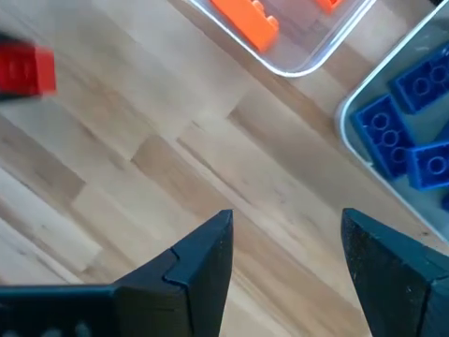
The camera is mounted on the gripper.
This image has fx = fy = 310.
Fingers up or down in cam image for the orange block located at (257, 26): up
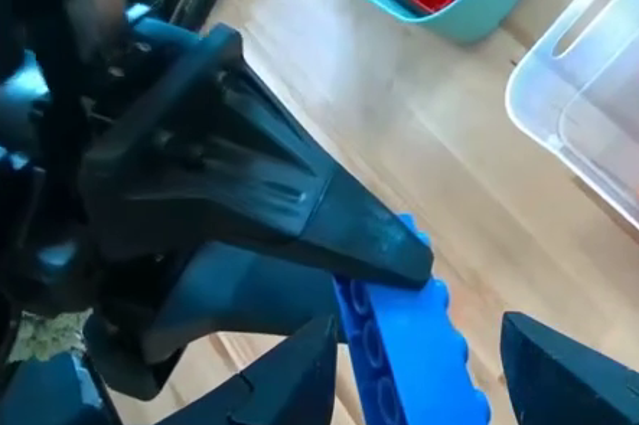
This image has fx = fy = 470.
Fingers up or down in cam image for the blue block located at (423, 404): down
